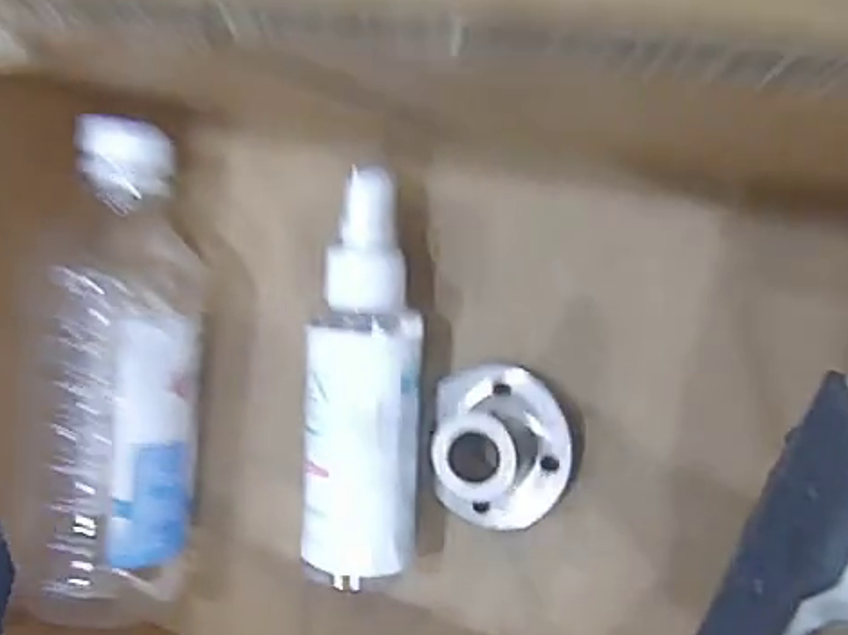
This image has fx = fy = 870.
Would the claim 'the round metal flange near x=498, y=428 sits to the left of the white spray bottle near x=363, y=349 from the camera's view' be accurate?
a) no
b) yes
a)
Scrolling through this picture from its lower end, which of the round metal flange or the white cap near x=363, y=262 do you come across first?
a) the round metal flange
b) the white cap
a)
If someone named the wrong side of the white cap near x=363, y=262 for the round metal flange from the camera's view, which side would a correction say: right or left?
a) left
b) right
b)
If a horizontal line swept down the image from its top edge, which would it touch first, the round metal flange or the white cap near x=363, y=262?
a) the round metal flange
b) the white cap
b)
